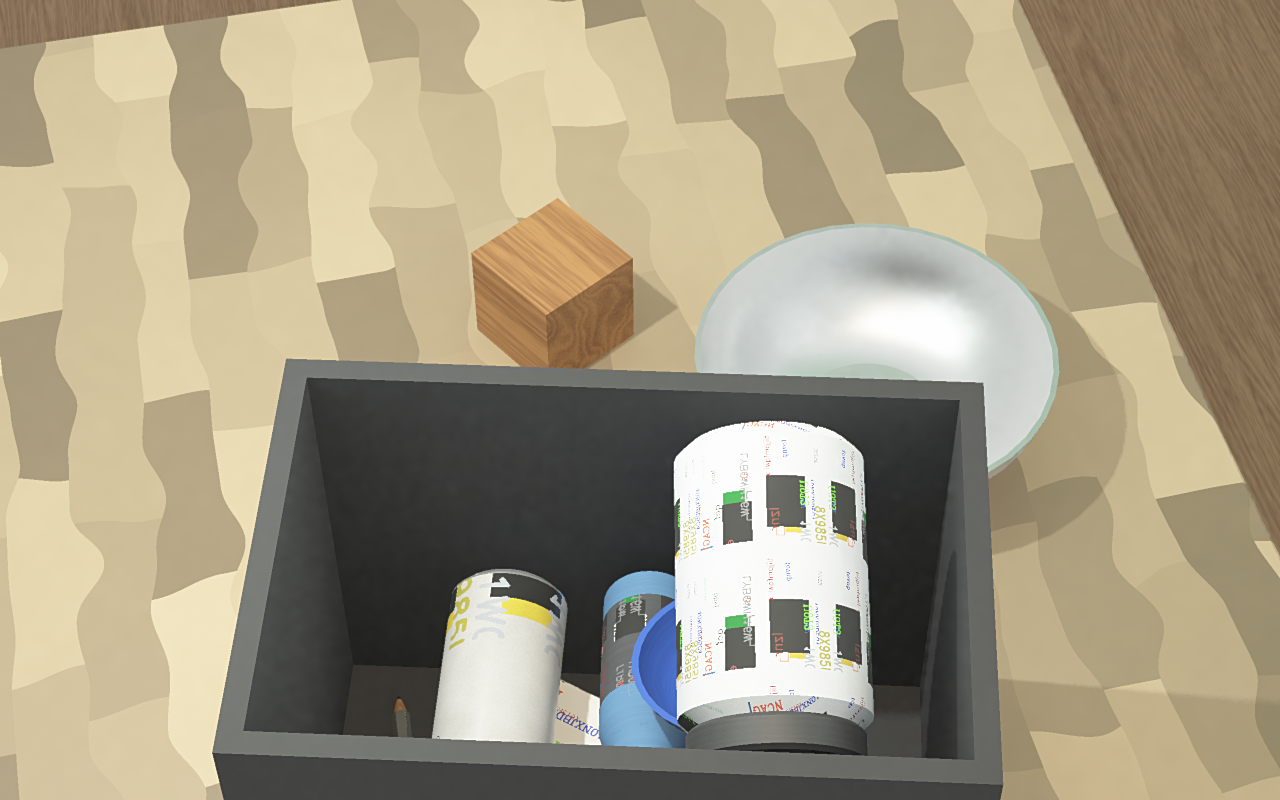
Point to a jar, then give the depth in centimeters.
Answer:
(772, 591), 99.2 centimeters

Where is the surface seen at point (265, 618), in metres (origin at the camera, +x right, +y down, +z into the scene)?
(-0.149, 0.087, 1.008)

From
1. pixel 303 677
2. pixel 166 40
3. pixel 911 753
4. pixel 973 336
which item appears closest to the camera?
pixel 303 677

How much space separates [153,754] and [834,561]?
39.4 cm

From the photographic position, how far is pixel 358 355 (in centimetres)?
138.6

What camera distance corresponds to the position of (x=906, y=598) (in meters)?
1.185

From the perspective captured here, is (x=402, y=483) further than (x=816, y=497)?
Yes

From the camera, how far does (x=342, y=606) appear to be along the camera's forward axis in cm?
120.9

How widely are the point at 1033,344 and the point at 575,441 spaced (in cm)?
32.9

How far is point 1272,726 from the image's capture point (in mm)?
1228

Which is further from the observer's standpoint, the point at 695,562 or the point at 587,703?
the point at 587,703

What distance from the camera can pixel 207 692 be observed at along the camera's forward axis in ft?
4.081

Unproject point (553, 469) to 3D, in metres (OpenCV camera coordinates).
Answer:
(-0.038, 0.031, 1.125)

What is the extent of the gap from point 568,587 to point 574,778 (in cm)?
23.5

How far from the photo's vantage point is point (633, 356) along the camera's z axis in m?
1.385

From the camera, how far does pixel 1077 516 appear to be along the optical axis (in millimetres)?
1311

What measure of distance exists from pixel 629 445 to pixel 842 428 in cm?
9.4

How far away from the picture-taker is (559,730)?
113.7 centimetres
